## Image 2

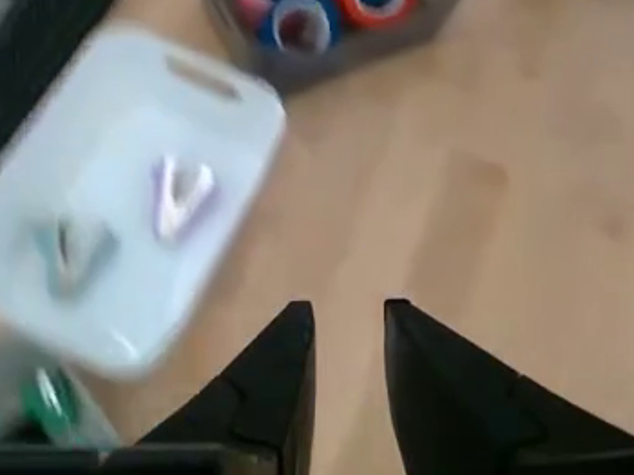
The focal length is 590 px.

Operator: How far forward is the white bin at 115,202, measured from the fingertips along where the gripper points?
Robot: 12.0 in
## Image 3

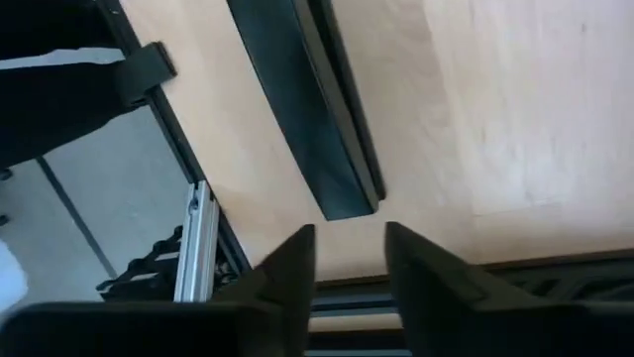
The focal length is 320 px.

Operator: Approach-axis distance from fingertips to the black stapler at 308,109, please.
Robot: 2.4 in
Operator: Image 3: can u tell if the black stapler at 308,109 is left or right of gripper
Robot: left
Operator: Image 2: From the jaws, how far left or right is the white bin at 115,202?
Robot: left: 5.4 in
